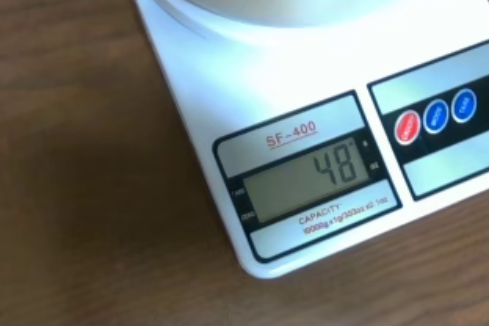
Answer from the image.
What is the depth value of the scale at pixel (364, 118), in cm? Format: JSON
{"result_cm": 22.1}
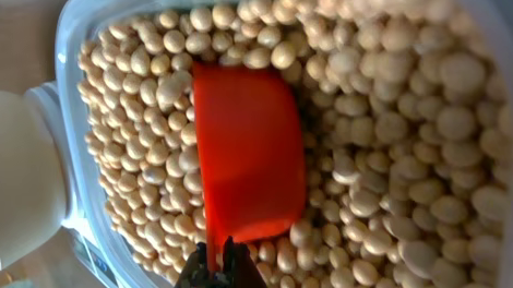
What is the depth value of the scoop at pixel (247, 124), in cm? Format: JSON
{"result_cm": 9.3}
